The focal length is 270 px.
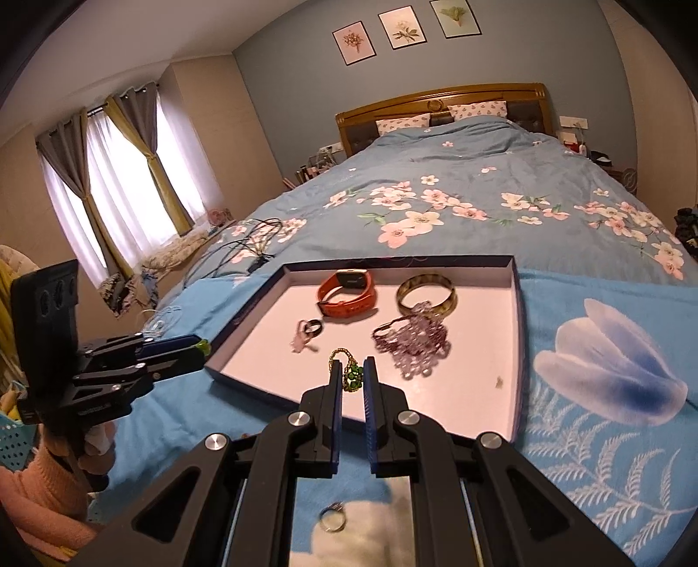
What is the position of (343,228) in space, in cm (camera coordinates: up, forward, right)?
(17.0, 60.1, -1.5)

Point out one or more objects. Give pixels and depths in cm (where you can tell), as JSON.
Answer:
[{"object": "shallow blue tray", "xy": [518, 305], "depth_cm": 18.8}, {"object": "orange watch", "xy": [349, 293]}, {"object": "tortoiseshell bangle", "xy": [425, 290]}, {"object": "gold-chained green pendant", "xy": [351, 375]}]

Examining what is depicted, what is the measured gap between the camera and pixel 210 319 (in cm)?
37.8

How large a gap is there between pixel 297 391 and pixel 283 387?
1.7cm

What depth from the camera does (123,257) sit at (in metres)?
1.689

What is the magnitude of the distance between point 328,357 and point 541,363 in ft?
0.616

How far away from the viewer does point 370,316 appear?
0.274 metres

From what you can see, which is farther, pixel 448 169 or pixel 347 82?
pixel 347 82

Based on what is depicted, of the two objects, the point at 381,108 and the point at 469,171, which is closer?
the point at 469,171

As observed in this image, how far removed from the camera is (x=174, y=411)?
0.798ft

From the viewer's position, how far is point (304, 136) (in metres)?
2.337

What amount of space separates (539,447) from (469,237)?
0.410 metres

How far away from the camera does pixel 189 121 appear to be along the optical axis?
1733 mm

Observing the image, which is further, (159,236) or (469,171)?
(159,236)

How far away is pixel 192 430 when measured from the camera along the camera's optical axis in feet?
0.712

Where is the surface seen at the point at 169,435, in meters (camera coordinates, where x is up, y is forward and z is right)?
(-0.145, 0.216, -0.198)

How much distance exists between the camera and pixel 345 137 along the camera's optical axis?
82.50 inches

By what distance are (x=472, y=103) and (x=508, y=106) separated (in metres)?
0.280
